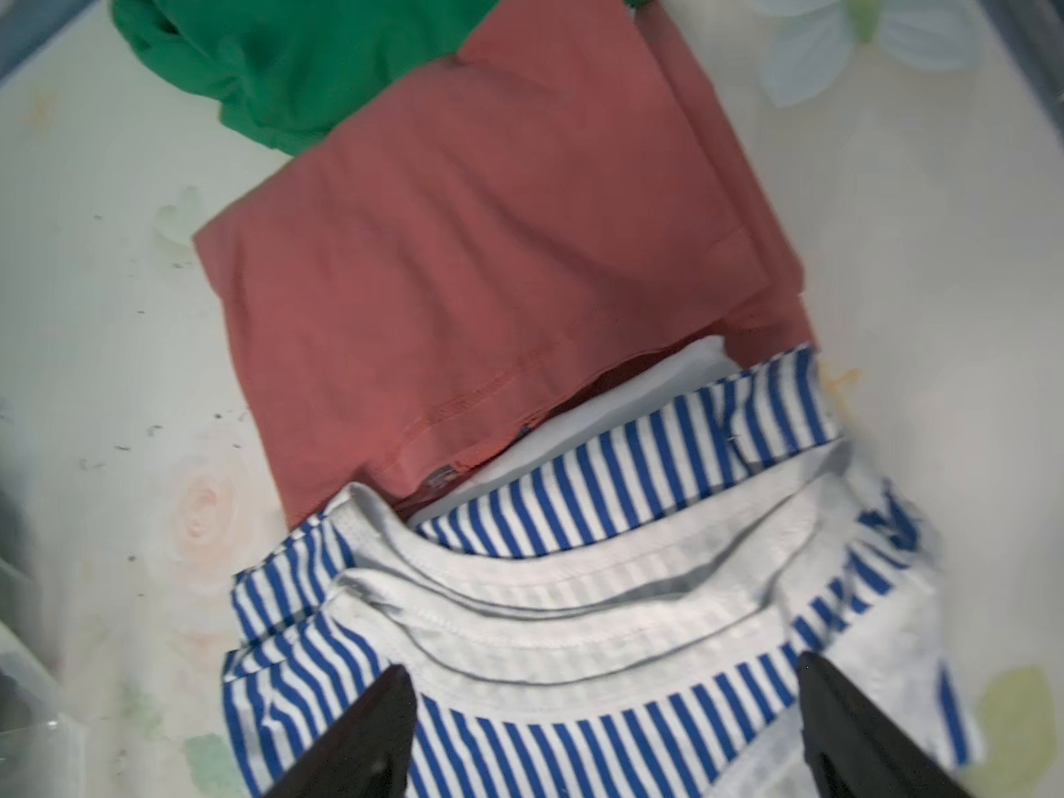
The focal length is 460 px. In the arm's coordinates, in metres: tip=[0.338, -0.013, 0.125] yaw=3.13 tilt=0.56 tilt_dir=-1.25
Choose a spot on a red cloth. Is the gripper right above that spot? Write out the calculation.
Red cloth: pixel (527, 223)
Spot straight below the gripper: (645, 574)
Offset right in the picture ~ -0.053 m
Offset up in the picture ~ 0.134 m
Picture right, in the arm's axes = (cos(yaw), sin(yaw)) = (cos(3.13), sin(3.13)) = (-1.000, 0.012)
Picture up, in the arm's axes = (-sin(yaw), cos(yaw)) = (-0.012, -1.000)
Move = offset right * picture right + offset up * picture up = -0.053 * (-1.000, 0.012) + 0.134 * (-0.012, -1.000) = (0.051, -0.135) m
New position = tip + move = (0.338, -0.013) + (0.051, -0.135) = (0.389, -0.148) m
Distance to move = sqrt(0.051**2 + (-0.135)**2) = 0.144 m
Lined up (within 0.02 m)? 0.144 >= 0.02, so no
